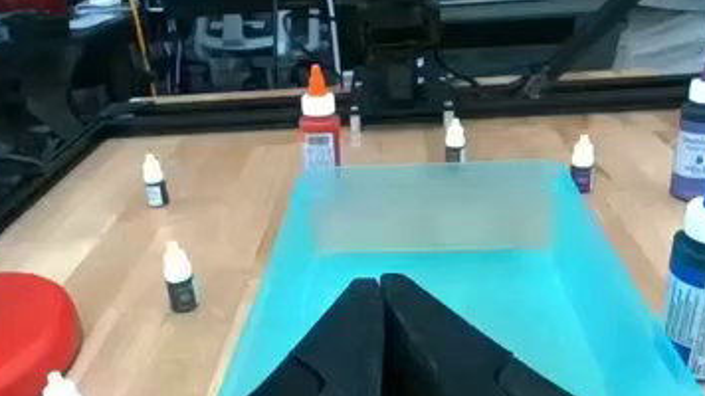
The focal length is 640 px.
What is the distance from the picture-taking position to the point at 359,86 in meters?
0.785

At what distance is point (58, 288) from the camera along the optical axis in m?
0.419

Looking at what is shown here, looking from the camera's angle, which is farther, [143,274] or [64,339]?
[143,274]

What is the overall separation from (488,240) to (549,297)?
70 millimetres

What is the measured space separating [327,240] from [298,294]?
3.18 inches

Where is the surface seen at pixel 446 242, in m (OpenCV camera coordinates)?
(0.069, 0.033, 0.477)

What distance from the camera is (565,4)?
39.92 inches

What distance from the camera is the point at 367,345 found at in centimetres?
7.6

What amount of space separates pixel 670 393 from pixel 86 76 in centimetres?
235.2

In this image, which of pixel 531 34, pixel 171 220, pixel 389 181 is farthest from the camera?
pixel 531 34

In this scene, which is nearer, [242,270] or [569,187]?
[569,187]

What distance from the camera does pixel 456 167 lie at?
0.448 metres

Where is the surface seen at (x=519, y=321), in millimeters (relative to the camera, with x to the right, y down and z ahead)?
(102, 76, 398)

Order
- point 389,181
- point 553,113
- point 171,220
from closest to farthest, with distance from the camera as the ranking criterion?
point 389,181, point 171,220, point 553,113

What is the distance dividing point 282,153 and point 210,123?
13.4 centimetres

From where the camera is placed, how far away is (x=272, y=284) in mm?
344

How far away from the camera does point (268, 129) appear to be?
2.518 ft

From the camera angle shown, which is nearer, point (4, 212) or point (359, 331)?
point (359, 331)

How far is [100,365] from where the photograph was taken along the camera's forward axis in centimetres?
38.2

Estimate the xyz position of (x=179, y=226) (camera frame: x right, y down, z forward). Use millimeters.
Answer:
(-150, 25, 547)

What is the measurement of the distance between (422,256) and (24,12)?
2060 millimetres

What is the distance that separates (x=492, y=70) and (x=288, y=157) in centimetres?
49.6

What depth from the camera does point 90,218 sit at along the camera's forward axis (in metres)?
0.570
